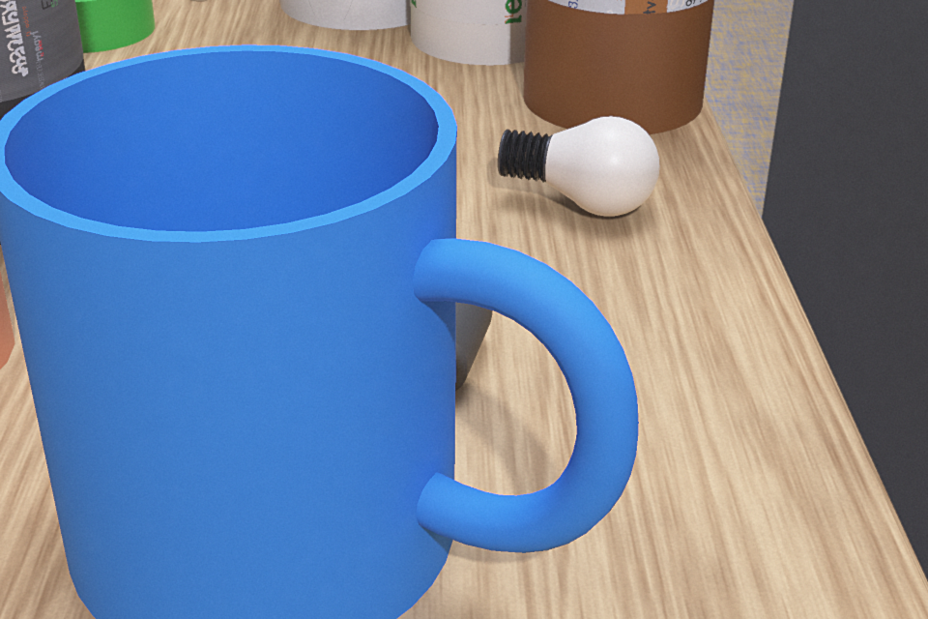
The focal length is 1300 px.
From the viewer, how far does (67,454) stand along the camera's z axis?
214 mm

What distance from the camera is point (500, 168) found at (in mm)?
366

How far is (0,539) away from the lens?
253 millimetres

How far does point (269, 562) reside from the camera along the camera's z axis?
0.21m

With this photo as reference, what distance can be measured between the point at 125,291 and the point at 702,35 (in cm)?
26.7

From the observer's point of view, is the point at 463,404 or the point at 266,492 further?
the point at 463,404

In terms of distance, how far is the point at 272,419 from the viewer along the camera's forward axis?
199 mm

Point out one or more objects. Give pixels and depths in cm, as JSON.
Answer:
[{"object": "bulb", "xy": [587, 163], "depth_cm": 35.1}]

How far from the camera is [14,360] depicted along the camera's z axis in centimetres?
30.4

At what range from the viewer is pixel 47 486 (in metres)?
0.27

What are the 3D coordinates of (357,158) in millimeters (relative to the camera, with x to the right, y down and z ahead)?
(-20, -29, 247)

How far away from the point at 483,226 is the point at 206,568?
0.17 m

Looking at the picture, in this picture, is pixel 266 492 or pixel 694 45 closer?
pixel 266 492

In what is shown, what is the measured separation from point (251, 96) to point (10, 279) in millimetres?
62

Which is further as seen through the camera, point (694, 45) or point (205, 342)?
point (694, 45)

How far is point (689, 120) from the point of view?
1.382 ft

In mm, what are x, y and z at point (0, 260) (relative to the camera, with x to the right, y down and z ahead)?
(-122, -13, 343)

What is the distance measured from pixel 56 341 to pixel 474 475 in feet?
0.33
